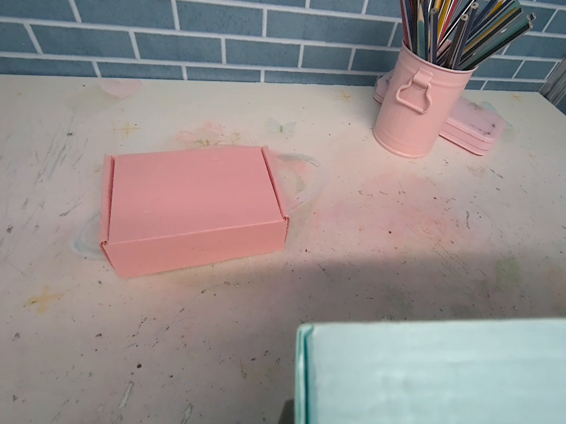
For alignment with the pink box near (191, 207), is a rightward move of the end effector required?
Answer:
nope
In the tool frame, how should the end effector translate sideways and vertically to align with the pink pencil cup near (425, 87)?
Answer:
right by 0.147 meters / up by 0.080 meters
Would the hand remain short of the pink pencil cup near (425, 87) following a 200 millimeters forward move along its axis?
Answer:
yep
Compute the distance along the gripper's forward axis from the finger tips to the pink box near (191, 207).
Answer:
0.188 meters
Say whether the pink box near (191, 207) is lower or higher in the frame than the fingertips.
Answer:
higher
